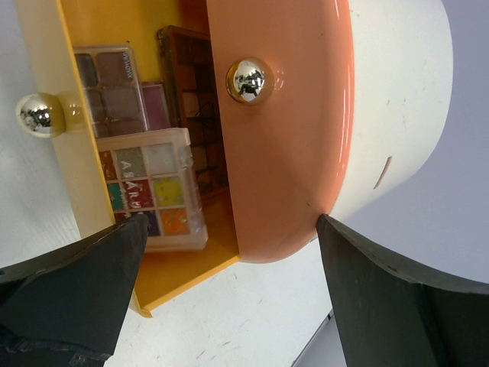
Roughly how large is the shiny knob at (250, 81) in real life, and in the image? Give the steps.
Physical size ≈ 2.2 cm
Endpoints: (250, 58), (250, 104)
Apparent size = 104 - 58 = 46 px
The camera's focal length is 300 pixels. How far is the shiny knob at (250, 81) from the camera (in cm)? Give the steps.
Depth = focal length * physical size / apparent size = 300 * 2.2 / 46 = 14.3 cm
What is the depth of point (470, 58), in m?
0.316
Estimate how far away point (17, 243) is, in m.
0.257
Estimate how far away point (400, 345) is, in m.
0.072
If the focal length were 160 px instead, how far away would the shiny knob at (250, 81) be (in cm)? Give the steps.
Depth = focal length * physical size / apparent size = 160 * 2.2 / 46 = 7.7 cm
